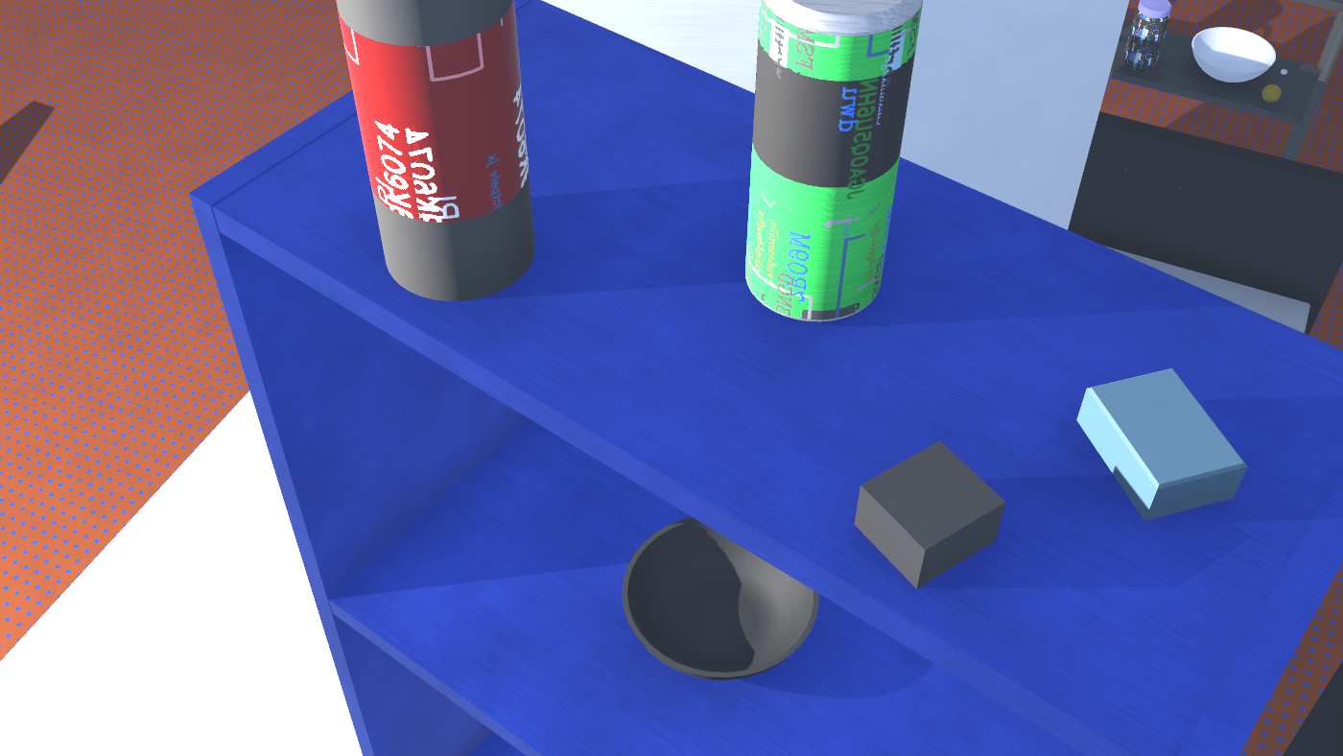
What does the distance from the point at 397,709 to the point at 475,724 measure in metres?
0.117

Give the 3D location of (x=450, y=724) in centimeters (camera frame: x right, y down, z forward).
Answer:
(-15.5, 24.3, 99.0)

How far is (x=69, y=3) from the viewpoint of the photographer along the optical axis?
324.1 centimetres

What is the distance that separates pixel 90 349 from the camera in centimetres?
247.1

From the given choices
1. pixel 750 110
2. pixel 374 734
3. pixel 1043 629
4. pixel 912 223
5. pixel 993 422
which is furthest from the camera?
pixel 374 734

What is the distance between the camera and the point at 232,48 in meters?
3.117

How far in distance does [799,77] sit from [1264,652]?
0.766ft

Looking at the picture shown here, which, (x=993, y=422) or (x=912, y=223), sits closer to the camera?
(x=993, y=422)

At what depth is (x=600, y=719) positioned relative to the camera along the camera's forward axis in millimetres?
741

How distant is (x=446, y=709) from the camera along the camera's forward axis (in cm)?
97.4

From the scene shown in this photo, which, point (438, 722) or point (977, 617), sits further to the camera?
point (438, 722)

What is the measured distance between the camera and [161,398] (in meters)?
2.391

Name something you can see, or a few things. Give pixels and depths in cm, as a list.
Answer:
- block (1160, 444): 47.5 cm

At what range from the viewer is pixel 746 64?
0.910 m

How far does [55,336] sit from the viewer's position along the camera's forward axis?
249.3cm

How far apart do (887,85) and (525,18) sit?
27.5cm

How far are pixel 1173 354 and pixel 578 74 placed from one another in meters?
0.294

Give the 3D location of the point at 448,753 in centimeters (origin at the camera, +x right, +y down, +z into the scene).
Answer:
(-15.9, 26.8, 100.8)
